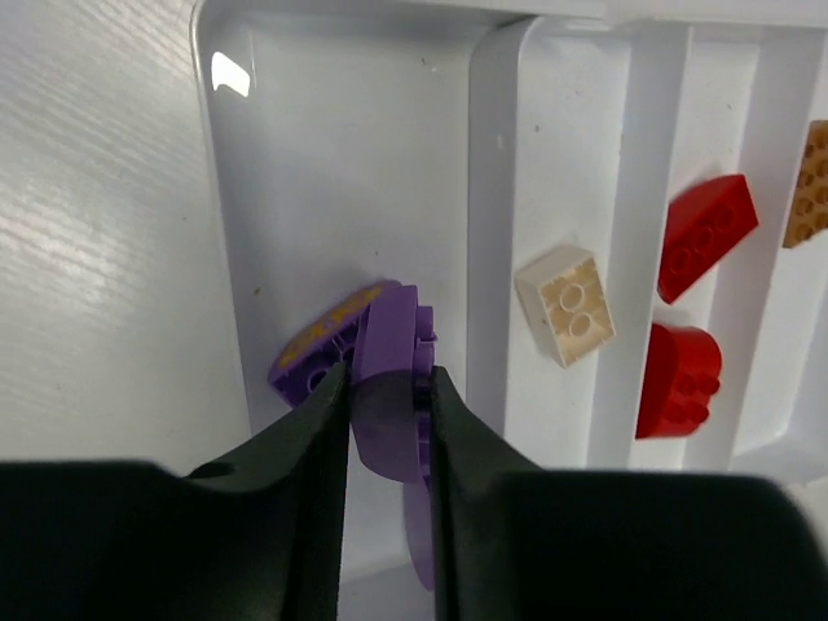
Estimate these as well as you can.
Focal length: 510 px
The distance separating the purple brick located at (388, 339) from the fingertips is 1 centimeter.
